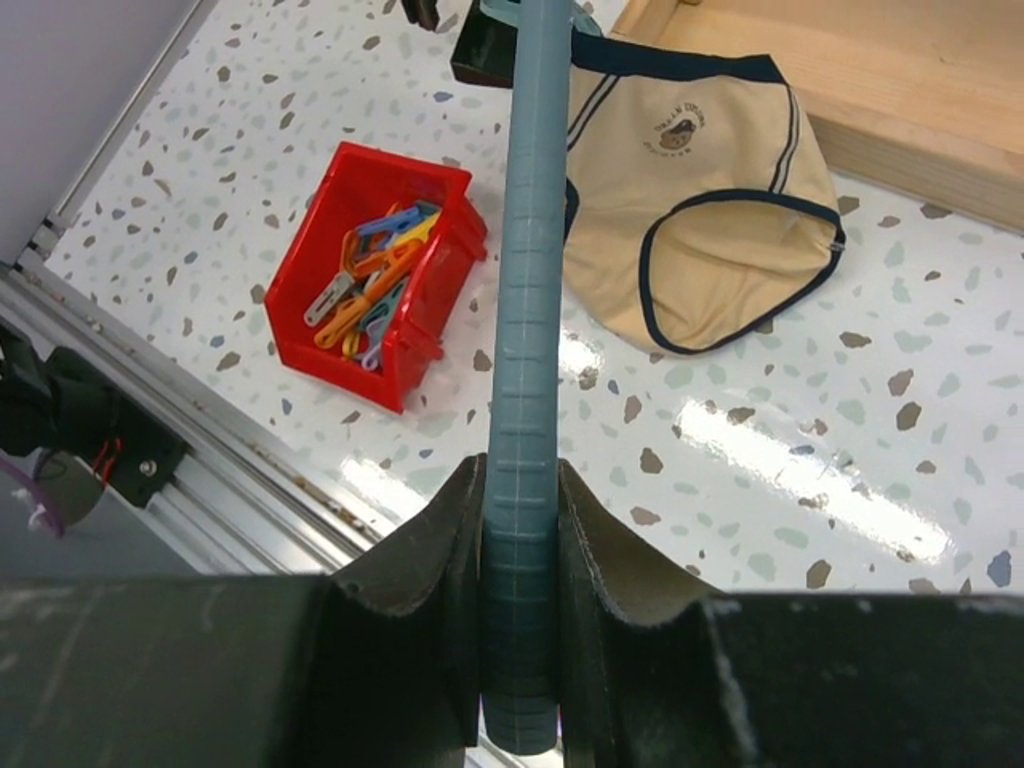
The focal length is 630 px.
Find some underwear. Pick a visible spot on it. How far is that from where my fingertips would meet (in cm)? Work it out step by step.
Where the fingertips would meet: at (518, 469), depth ≈ 14.9 cm
Underwear: at (701, 212), depth ≈ 44.5 cm
Forward = object depth - fingertip depth = 44.5 - 14.9 = 29.6 cm
Right of the fingertips ≈ 12.7 cm
Down from the fingertips ≈ -14.7 cm
Distance = √(forward² + right² + down²) = √(29.6² + 12.7² + (-14.7)²) = 35.4 cm
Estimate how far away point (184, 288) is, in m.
0.603
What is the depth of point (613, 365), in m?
0.470
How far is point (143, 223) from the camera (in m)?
0.639
